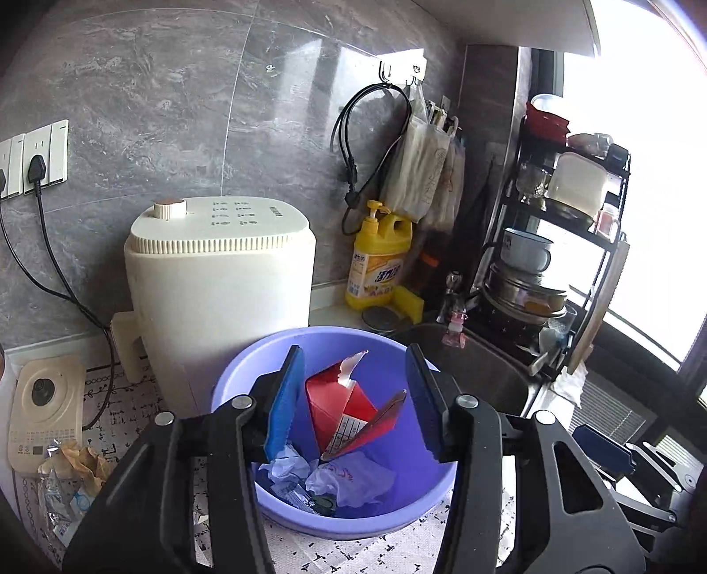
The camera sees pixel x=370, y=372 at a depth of 11 in.
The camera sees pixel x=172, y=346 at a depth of 8 in.
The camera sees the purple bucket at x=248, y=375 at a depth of 8 in.
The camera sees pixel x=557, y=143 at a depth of 16 in.
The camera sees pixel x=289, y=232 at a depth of 9 in.
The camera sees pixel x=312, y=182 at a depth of 19 in.
